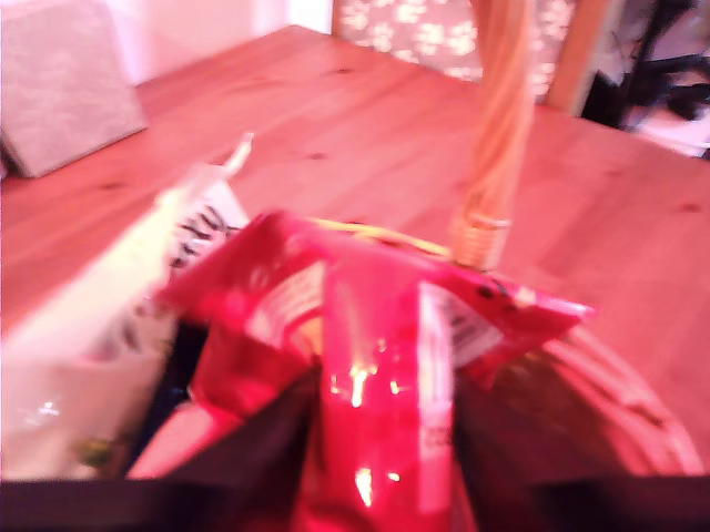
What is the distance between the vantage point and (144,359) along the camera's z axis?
151 mm

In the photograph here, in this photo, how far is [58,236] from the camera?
380 mm

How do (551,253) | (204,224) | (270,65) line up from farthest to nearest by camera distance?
(270,65), (551,253), (204,224)

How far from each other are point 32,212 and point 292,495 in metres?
0.403

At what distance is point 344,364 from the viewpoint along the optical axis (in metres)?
0.104

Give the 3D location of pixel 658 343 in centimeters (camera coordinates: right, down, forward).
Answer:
(17.0, 4.1, 29.0)

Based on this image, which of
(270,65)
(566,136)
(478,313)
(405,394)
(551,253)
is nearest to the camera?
(405,394)

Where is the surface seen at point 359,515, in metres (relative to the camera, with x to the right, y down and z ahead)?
(-0.001, 0.047, 0.097)

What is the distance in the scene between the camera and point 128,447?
0.490 ft

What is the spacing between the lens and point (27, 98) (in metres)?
0.403

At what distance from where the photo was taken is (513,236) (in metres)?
0.359

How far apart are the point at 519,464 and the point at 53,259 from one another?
37.5 cm

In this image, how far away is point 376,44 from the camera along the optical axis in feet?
1.974

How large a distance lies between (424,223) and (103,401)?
26.6cm

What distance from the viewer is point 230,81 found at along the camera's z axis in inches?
22.00

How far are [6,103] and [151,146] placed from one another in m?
0.113

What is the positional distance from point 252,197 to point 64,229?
0.143 metres

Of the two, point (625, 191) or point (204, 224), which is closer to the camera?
point (204, 224)

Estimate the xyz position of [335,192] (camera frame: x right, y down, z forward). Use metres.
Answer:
(-0.022, -0.065, 0.406)

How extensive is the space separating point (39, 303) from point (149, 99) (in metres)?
0.289

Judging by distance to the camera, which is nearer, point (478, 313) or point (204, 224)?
point (478, 313)

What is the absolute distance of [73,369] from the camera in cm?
14.8

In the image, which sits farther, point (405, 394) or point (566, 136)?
point (566, 136)
